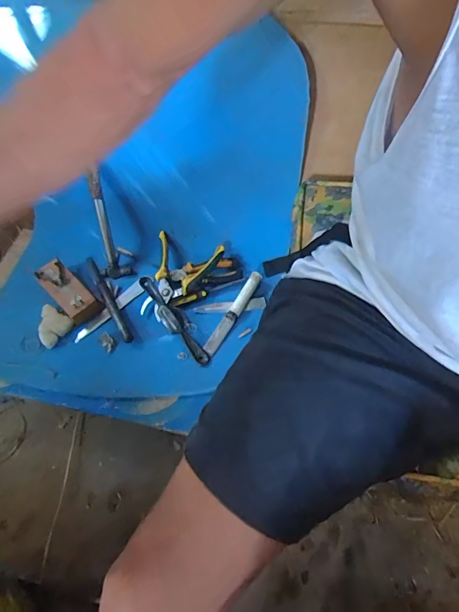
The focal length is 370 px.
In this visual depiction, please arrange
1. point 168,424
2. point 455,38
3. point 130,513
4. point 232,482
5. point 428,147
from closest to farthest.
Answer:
1. point 455,38
2. point 428,147
3. point 232,482
4. point 168,424
5. point 130,513

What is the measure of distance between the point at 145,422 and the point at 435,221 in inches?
20.99

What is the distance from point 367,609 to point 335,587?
53 millimetres

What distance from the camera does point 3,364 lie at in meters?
0.632

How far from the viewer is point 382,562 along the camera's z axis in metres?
0.632

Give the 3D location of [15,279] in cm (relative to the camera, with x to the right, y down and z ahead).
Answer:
(-41.5, -5.2, 71.4)

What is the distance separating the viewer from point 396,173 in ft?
0.677

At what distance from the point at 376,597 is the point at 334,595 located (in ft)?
0.218

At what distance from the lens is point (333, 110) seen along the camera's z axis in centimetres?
56.4

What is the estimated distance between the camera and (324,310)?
37.2cm

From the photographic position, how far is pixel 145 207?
69.8 centimetres

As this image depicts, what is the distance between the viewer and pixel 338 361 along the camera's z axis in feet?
1.117

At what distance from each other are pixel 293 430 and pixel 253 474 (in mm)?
52

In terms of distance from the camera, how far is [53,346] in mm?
644

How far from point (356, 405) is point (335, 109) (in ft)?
1.497

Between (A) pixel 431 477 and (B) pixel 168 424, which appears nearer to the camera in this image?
(A) pixel 431 477

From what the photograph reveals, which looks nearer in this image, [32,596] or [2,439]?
[32,596]

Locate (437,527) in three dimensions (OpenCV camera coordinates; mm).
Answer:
(373, 397, 658)

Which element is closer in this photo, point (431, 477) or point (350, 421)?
point (350, 421)

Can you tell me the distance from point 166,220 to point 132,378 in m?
0.311

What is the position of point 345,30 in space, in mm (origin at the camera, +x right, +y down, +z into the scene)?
(155, -367, 490)

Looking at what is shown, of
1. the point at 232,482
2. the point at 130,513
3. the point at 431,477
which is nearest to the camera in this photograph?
the point at 232,482

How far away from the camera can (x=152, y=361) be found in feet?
2.125
